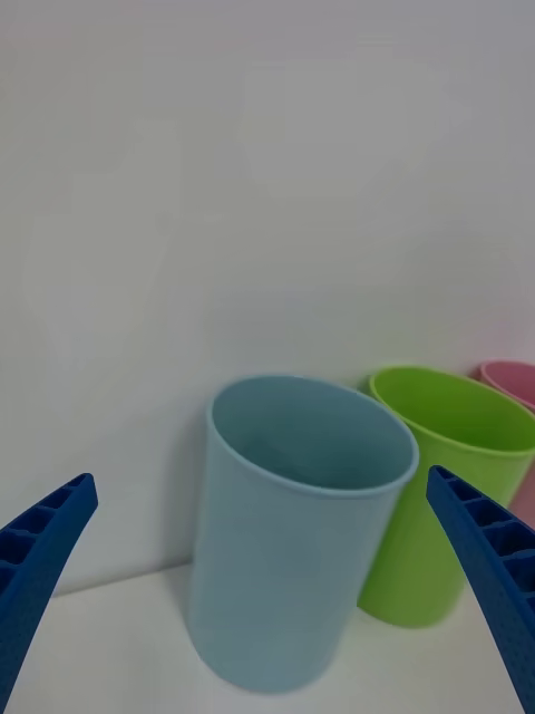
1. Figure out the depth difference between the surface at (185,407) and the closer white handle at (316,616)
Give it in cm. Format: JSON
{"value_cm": null}
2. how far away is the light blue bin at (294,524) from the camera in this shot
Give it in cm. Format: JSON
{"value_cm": 29.1}
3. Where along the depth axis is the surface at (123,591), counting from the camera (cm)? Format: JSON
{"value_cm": 42.2}
